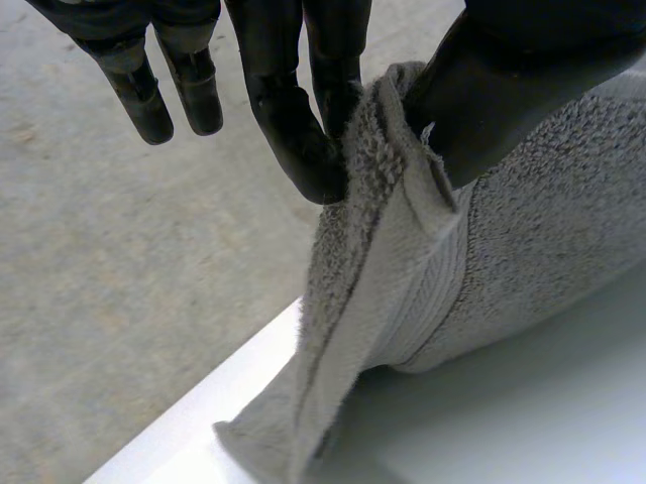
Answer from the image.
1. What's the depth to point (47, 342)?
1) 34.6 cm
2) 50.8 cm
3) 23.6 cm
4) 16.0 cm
2)
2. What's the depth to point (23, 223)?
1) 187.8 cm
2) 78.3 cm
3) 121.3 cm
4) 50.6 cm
4)
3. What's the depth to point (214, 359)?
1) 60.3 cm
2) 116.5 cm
1)
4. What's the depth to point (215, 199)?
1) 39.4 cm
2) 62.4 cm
2)
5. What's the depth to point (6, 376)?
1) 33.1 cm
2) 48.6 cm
2)
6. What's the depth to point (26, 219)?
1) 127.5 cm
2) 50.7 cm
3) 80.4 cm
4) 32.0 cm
2)
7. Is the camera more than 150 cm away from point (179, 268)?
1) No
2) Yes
1)
